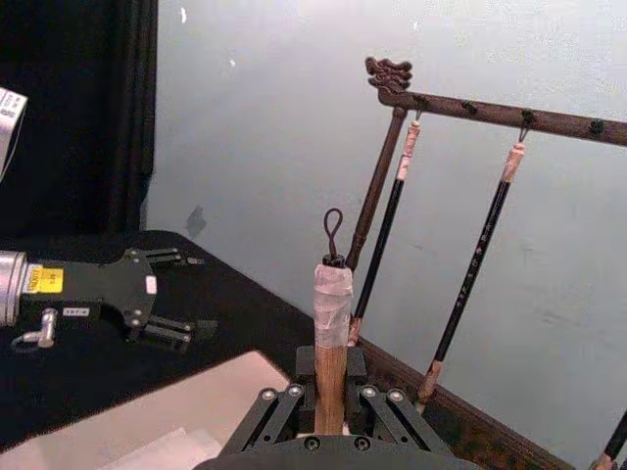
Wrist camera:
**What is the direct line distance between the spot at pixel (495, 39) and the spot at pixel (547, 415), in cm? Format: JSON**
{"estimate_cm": 42.3}

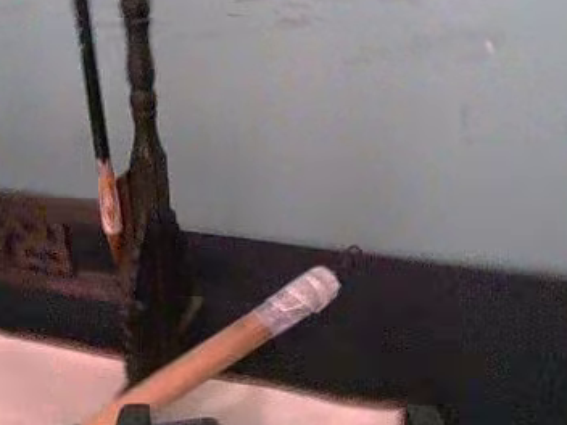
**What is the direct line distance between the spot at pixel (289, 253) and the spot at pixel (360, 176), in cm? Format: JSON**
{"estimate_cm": 7.8}

